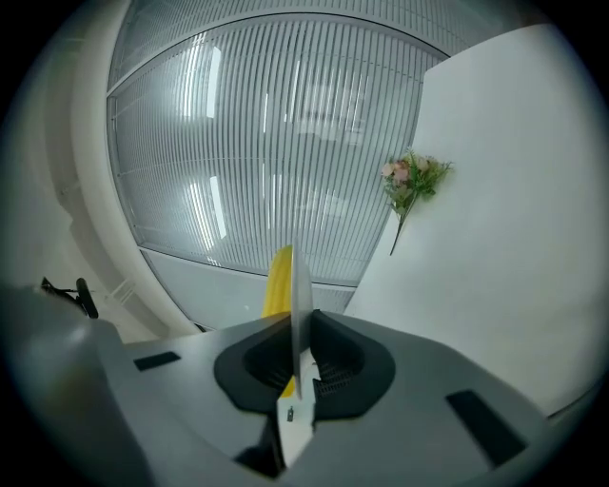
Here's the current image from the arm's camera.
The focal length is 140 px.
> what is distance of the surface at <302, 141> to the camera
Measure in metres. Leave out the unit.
0.392
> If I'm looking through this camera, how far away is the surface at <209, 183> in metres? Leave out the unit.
0.479
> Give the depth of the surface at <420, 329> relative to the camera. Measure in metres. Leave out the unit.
0.245
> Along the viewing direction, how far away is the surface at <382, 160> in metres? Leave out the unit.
0.401
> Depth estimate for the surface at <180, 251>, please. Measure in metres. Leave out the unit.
0.707
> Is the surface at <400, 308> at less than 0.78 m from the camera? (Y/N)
Y.
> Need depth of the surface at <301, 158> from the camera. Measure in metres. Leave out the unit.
0.421
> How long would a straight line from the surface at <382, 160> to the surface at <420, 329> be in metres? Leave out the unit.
0.493
